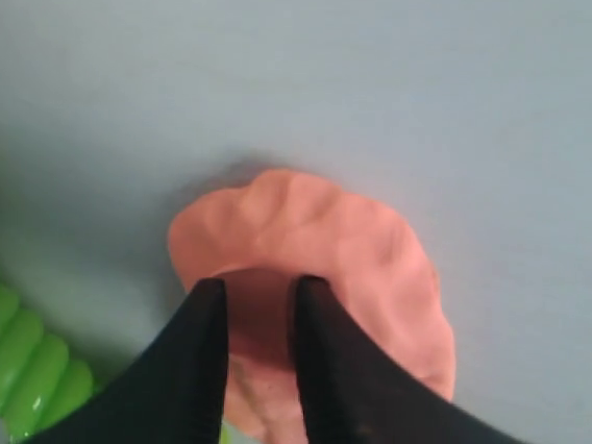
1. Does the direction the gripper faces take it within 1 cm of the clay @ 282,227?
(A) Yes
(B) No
B
